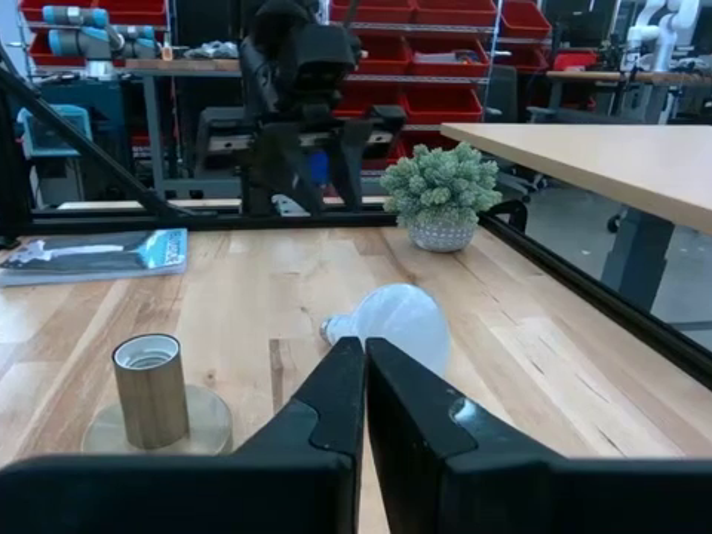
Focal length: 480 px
**Estimate the real-world distance between the point at (325,141) and the point at (156,341).**
22.0 centimeters

**How far from the point at (147,76) is the point at (619,482)?**
229.2 centimeters

**how far is it the point at (71,334) to the point at (298,77)**
31.4 centimeters

**What's the camera's distance to the point at (473,80)?**
286.5 centimeters

**Do you think the point at (71,334) or the point at (156,341) is closer to the camera?**
the point at (156,341)

